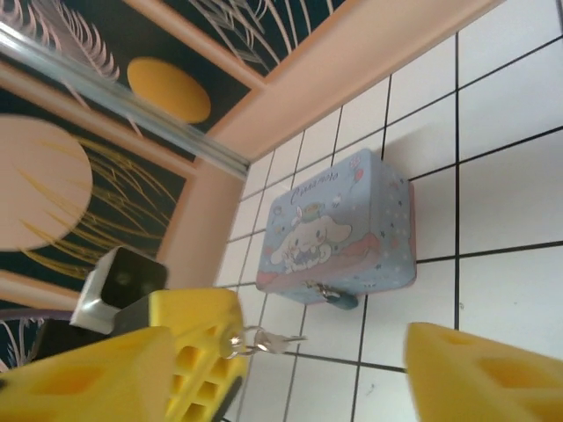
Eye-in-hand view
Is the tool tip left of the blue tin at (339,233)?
Yes

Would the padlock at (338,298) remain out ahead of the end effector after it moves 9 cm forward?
Yes

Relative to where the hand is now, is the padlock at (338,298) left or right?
Right

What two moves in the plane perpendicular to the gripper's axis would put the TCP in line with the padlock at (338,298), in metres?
Right 0.057 m, down 0.171 m

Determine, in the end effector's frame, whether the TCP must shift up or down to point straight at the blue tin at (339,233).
Down

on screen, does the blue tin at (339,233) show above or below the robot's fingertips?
Above

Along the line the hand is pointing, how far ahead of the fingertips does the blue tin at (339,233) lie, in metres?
0.223 m

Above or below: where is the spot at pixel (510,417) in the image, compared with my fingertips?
Below

